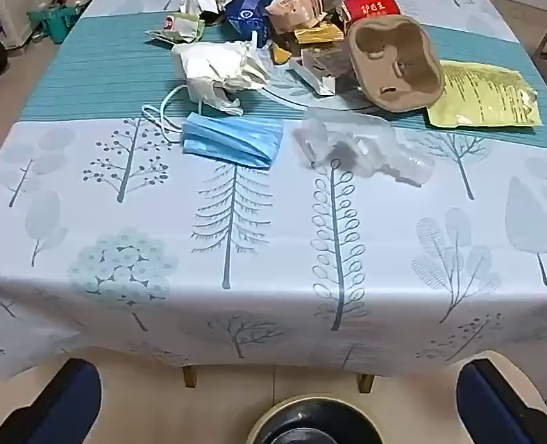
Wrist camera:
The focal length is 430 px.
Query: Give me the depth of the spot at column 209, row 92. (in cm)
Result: 35.6 cm.
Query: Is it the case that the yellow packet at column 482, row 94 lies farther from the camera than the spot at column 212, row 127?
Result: Yes.
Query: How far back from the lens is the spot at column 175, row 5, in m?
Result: 0.550 m.
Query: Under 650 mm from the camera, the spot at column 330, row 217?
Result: Yes.
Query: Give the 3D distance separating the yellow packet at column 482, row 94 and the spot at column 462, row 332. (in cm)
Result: 25.5 cm.
